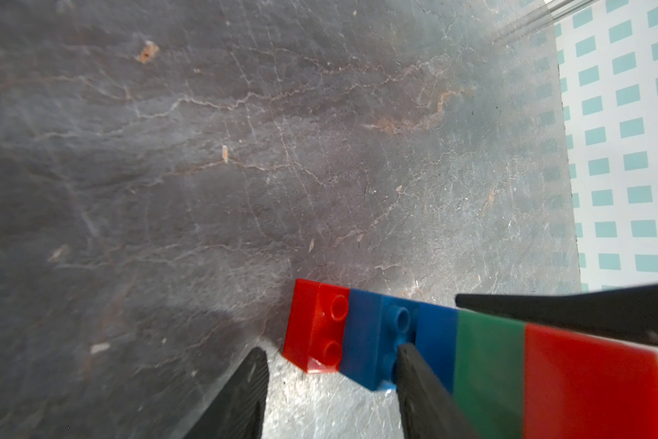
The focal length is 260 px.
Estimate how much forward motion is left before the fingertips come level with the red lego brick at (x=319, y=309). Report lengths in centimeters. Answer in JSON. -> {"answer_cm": 1.5}
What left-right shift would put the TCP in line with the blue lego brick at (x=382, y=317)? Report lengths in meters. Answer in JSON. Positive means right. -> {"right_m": 0.020}
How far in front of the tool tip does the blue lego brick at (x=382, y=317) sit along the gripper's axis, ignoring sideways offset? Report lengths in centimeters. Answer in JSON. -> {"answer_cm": 0.9}
